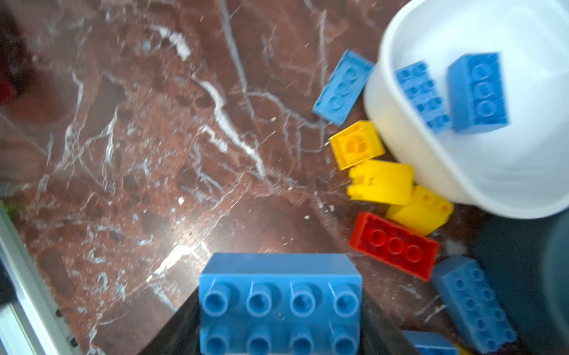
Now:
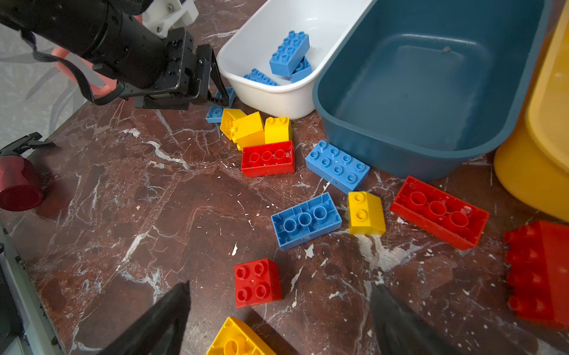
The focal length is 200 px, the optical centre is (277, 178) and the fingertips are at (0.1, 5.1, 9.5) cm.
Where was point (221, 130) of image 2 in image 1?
[331, 140]
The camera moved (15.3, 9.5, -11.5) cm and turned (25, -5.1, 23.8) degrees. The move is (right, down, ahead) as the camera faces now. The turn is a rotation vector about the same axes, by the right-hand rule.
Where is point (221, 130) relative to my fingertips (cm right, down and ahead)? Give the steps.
Match in image 1: (331, 140)
Lens distortion: small
Corrected for the turn = (331, 140) rotated by (-25, 5.1, -23.8) degrees = (347, 203)
Shift in x = 347 − 221 = 126 px
Pixels from centre = 347 − 277 = 70 px
Depth = (focal length × move right − pixels from centre × move ahead) / shift = (200 × 15.3 − 70 × (-11.5)) / 126 = (3060 − (-805)) / 126 = 3865 / 126 = 30.7 cm
Right of the camera ≈ -8.5 cm
Down from the camera ≈ -6.9 cm
Offset = (right, down, depth) − fingertips = (-8.5, -6.9, 30.7) − (0.1, 5.1, 9.5) = (-8.6, -12.0, 21.2) cm
Would closing now pinch that exact spot? no
